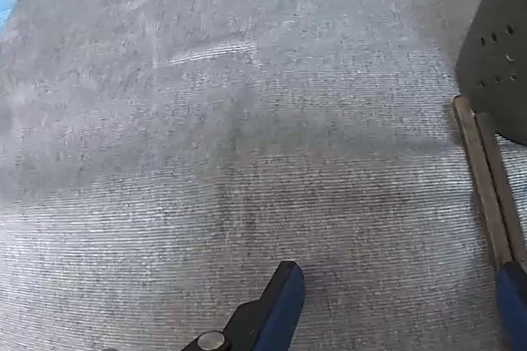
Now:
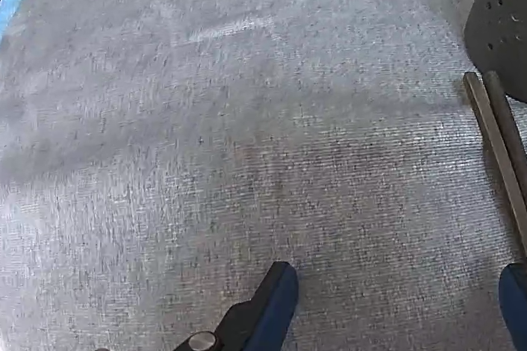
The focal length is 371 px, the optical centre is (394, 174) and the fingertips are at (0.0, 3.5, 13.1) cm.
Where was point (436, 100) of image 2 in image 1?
[421, 138]
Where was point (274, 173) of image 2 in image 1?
[246, 213]
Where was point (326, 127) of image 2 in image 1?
[299, 168]
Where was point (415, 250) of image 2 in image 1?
[387, 300]
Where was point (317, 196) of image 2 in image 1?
[288, 239]
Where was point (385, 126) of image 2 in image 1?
[362, 168]
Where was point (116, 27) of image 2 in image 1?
[103, 42]
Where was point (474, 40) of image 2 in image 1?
[466, 74]
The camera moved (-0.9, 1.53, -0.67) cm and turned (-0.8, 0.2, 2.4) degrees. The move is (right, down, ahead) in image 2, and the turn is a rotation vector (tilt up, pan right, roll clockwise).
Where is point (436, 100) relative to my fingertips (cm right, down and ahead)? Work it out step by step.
In image 1: (421, 138)
Lens distortion: small
With the camera's turn undone = (421, 138) rotated by (0.8, -0.2, -2.4) degrees = (418, 132)
Shift in y = 132 - 100 = 32 px
Pixels from centre = 132 - 174 = -42 px
Depth = (focal length * move down - pixels from centre * move ahead) / shift = (371 * 1.53 - (-42) * (-0.67)) / 32 = (567.63 - 28.14) / 32 = 539.49 / 32 = 16.9 cm
Right of the camera ~ 2.0 cm
Down from the camera ~ -3.5 cm
Offset = (right, down, depth) - fingertips = (2.0, -3.5, 16.9) - (0.0, 3.5, 13.1) = (2.0, -7.0, 3.8) cm
Would the fingertips close on that exact spot? no
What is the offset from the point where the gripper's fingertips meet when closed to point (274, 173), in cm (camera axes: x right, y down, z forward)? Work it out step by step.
In image 1: (246, 213)
Lens distortion: small
With the camera's turn undone = (246, 213) rotated by (0.8, -0.2, -2.4) degrees = (246, 214)
Shift in y = 214 - 173 = 41 px
Pixels from centre = 214 - 174 = 40 px
Depth = (focal length * move down - pixels from centre * move ahead) / shift = (371 * 1.53 - 40 * (-0.67)) / 41 = (567.63 - (-26.8)) / 41 = 594.43 / 41 = 14.5 cm
Right of the camera ~ -4.9 cm
Down from the camera ~ -0.1 cm
Offset = (right, down, depth) - fingertips = (-4.9, -0.1, 14.5) - (0.0, 3.5, 13.1) = (-4.9, -3.6, 1.4) cm
Would the fingertips close on that exact spot? no
